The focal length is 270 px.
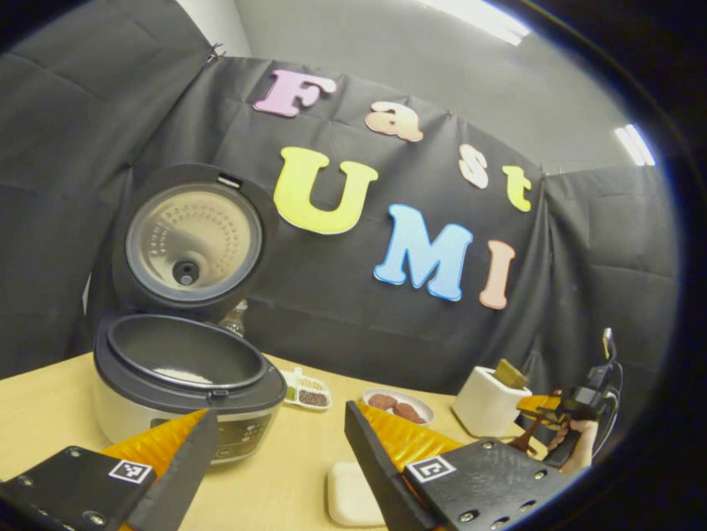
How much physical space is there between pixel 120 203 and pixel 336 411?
37.69 inches

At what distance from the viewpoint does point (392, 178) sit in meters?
0.988

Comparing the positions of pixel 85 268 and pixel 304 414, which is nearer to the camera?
pixel 304 414

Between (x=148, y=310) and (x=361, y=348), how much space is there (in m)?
0.729

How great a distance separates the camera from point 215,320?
1.322 ft

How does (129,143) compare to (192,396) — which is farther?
(129,143)

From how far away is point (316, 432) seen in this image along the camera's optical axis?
1.249ft

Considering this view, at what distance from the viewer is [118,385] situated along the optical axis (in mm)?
125

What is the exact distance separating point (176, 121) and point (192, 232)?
85.2cm

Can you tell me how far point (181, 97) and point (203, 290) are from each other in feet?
3.517

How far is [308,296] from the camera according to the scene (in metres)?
0.852

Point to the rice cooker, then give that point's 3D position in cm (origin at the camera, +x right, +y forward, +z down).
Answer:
(189, 383), at (-13.5, 17.7, 11.7)

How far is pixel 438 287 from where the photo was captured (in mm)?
986

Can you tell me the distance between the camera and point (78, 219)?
441 millimetres

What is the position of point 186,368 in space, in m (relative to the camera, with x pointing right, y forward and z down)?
(-0.221, 0.289, 0.165)

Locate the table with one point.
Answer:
(22, 399)

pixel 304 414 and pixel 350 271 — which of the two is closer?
pixel 304 414

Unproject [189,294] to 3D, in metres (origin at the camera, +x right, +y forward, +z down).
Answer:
(-0.248, 0.350, 0.049)

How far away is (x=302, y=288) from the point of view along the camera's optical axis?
2.782 ft
